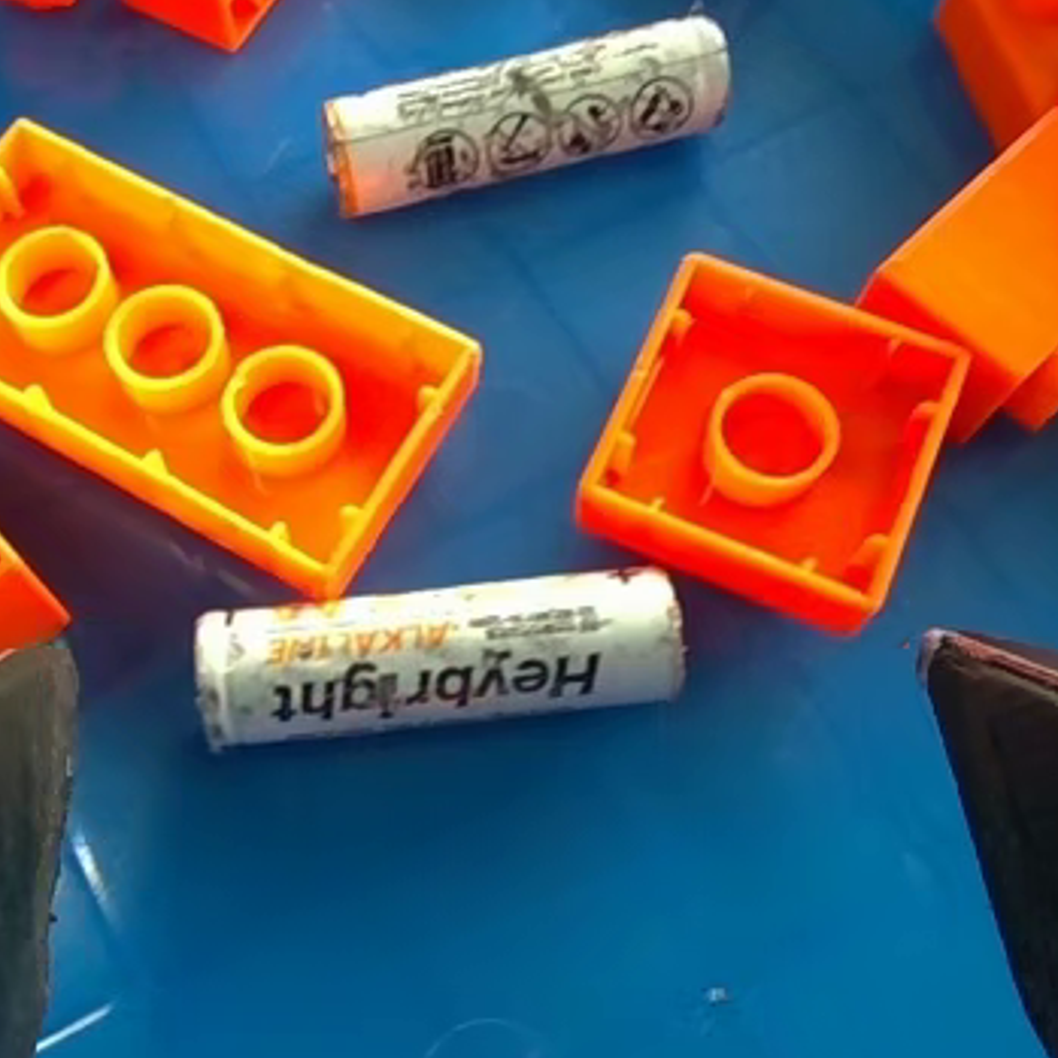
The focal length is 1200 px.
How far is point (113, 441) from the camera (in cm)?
12.9
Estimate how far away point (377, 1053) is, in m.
0.117
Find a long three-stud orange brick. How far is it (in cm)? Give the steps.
Location: (168, 350)
Edges: (98, 467), (237, 225)
Apparent size = √((237 - 98)² + (467 - 225)²) = 279 px
Physical size ≈ 3.1 cm
Depth = focal length · physical size / apparent size = 1200 · 3.1 / 279 = 13.3 cm
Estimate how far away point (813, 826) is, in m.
0.122
